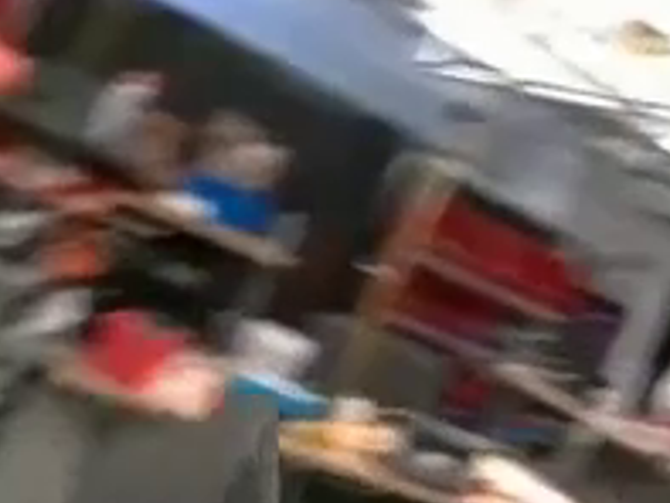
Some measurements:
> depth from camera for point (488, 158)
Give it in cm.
Approx. 555.3 cm.
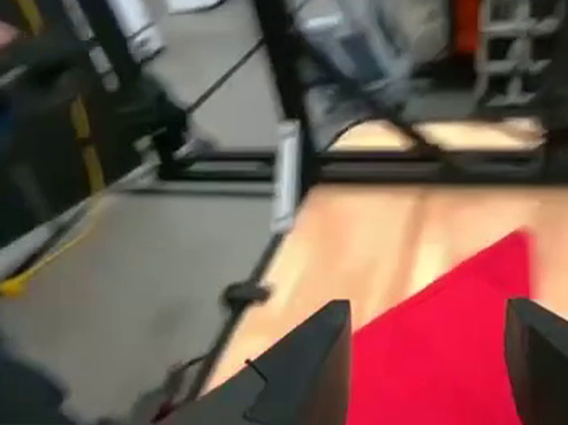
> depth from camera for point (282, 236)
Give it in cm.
Approx. 72.4 cm.
